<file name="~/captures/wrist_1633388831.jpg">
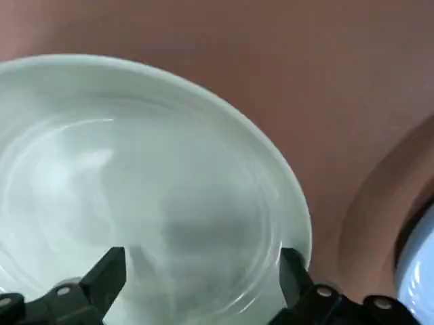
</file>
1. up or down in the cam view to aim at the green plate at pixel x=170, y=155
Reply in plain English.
In the picture, up.
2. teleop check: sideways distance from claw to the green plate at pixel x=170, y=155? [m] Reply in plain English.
About 0.016 metres left.
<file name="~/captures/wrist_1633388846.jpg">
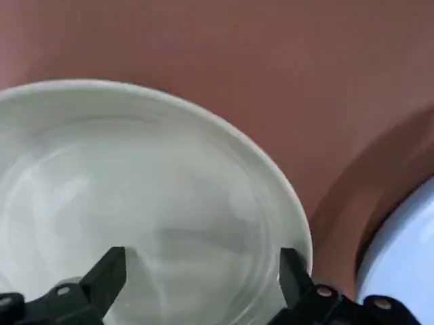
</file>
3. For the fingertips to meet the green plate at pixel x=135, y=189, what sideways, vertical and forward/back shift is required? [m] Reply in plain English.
Go 0.035 metres left, 0.040 metres up and 0.013 metres back.
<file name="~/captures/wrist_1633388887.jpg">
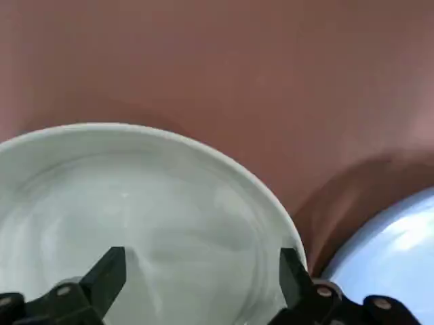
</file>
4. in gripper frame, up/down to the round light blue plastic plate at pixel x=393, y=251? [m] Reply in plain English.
0.004 metres down in the wrist view.
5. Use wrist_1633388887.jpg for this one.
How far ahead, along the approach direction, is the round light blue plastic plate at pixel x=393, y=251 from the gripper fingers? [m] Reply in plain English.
0.011 metres along the approach axis.
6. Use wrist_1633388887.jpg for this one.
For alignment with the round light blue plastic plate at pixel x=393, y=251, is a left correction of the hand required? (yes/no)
no
